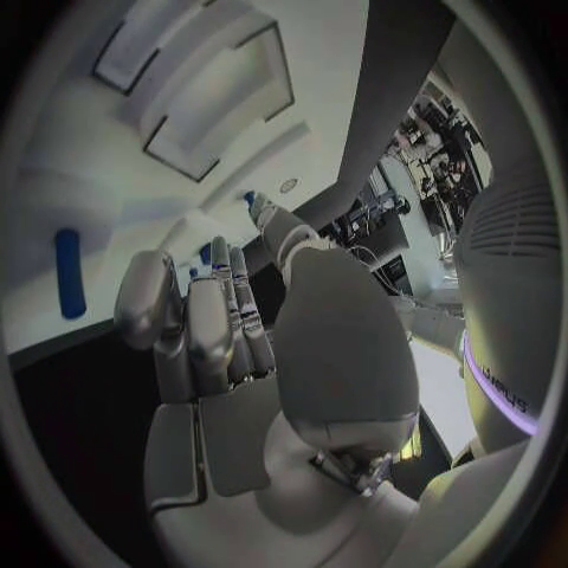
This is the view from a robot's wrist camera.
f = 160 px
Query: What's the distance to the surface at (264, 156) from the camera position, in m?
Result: 0.110 m
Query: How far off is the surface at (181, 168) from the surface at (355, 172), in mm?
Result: 289 mm
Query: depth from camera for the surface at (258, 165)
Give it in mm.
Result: 115 mm
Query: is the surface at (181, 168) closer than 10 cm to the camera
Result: Yes
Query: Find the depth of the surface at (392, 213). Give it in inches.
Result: 48.6 in
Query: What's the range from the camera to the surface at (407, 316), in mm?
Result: 384 mm
